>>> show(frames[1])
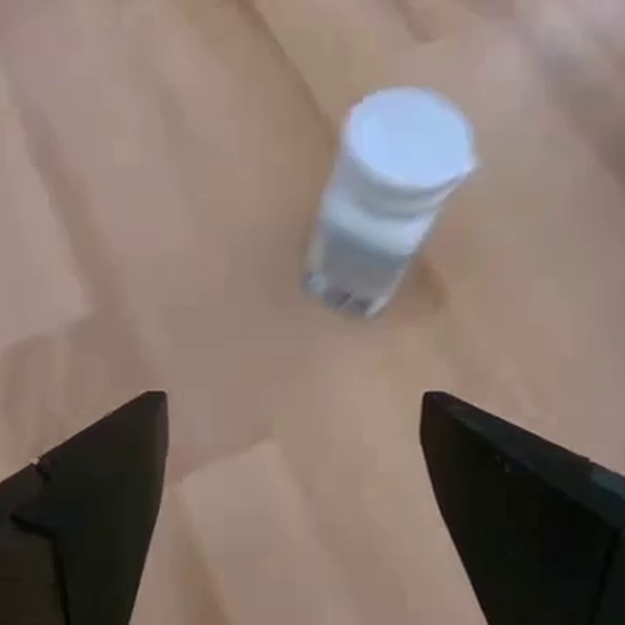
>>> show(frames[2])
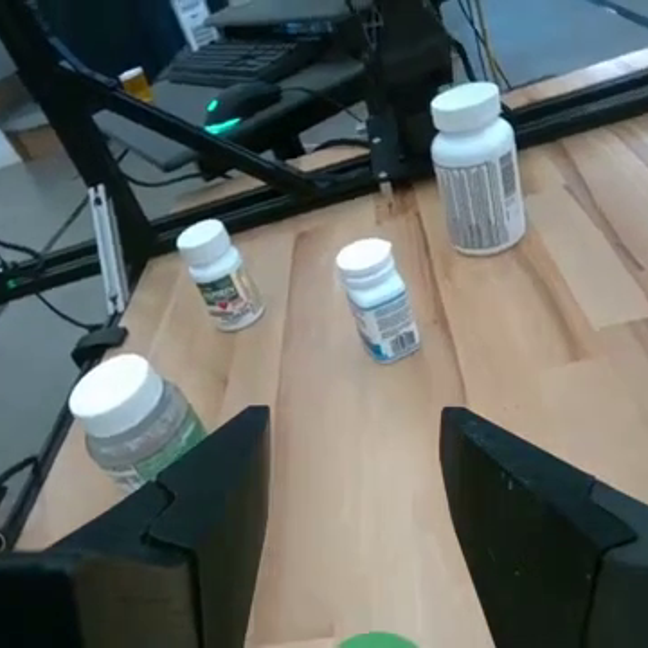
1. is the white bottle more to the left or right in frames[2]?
Right
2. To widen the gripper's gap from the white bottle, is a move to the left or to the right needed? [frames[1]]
Left
